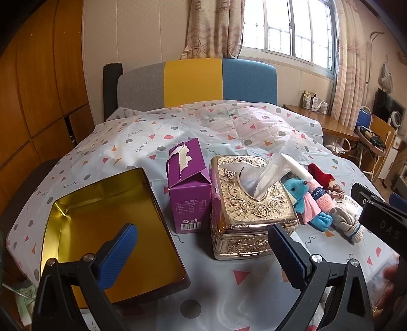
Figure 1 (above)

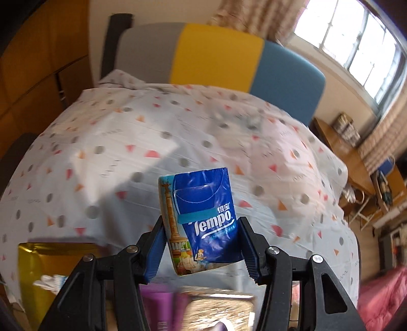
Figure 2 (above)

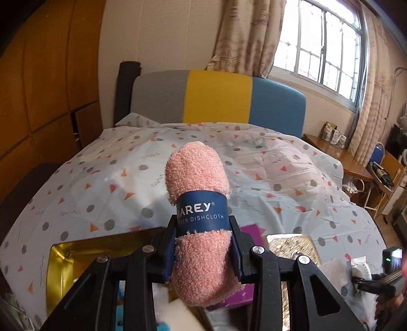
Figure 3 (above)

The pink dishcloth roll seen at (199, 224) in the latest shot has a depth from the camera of 92 mm.
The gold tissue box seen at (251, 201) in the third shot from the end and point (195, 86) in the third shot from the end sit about 913 mm from each other.
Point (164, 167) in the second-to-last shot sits 397 mm from the camera.
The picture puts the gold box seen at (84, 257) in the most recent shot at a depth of 234 mm.
